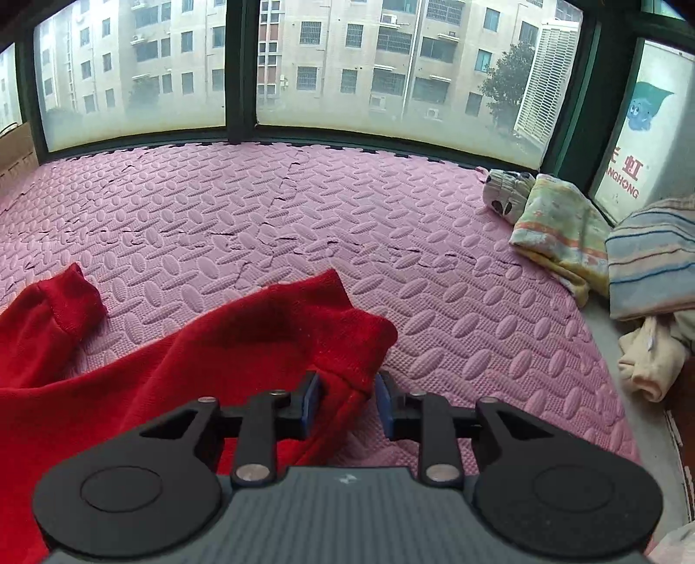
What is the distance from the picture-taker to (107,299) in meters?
0.218

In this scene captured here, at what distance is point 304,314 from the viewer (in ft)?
0.559

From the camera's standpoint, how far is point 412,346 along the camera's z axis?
217 millimetres

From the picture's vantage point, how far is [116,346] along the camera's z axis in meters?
0.188

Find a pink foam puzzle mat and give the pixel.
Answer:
[329, 208]

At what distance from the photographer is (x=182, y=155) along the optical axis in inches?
17.28

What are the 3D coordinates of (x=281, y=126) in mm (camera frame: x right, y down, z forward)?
(-117, -314, 513)

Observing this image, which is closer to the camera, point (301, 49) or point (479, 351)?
point (479, 351)

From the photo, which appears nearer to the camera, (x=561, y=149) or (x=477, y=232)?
(x=477, y=232)

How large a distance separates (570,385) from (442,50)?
0.527 metres

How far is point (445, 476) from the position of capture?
0.054 m

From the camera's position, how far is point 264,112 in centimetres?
49.8

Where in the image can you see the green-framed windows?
(241, 65)

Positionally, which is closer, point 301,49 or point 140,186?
point 140,186

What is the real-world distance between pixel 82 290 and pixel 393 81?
1.754 ft

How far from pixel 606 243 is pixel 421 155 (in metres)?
0.342

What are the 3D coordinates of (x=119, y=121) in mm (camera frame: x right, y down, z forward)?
(-488, -385, 484)

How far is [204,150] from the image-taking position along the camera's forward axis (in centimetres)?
45.3

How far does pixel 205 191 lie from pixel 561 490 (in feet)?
1.343
